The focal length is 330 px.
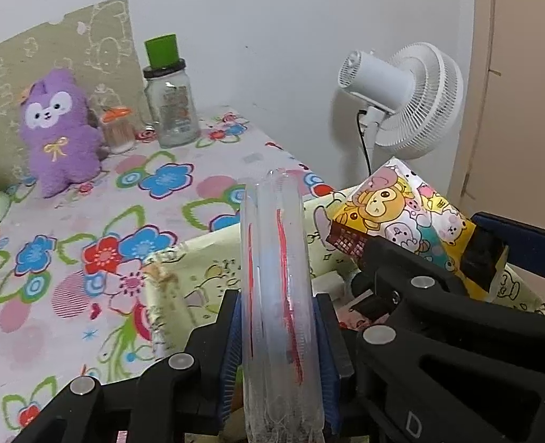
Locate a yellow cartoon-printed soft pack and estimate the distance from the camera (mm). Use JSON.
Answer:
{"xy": [397, 212], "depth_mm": 126}

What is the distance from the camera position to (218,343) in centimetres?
8.3

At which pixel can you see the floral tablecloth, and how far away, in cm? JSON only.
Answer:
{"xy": [5, 297], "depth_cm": 29.6}

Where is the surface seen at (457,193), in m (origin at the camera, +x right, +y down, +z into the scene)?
(0.774, -0.114, 1.213)

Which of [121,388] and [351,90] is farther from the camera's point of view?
[351,90]

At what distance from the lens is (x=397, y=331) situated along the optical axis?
0.067 meters

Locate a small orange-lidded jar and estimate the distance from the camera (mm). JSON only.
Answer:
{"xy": [119, 132], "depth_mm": 528}

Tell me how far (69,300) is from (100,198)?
193mm

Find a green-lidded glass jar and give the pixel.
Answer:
(169, 100)

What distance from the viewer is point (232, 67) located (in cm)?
64.0

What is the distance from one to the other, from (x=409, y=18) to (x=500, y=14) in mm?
344

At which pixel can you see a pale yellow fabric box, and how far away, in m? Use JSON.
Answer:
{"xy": [185, 270], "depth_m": 0.202}

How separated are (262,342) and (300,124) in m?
0.762

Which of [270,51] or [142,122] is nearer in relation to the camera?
[142,122]

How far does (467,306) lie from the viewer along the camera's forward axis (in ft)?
0.226

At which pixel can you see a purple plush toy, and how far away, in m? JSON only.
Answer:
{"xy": [58, 132], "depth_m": 0.436}

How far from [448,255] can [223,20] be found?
2.109ft

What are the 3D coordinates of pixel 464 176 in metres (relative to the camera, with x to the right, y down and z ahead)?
(0.770, -0.177, 1.145)

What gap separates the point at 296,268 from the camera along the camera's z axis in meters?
0.110

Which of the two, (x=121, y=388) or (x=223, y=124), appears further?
(x=223, y=124)

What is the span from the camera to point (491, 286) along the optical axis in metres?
0.109

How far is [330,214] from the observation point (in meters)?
0.223

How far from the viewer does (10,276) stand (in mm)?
324
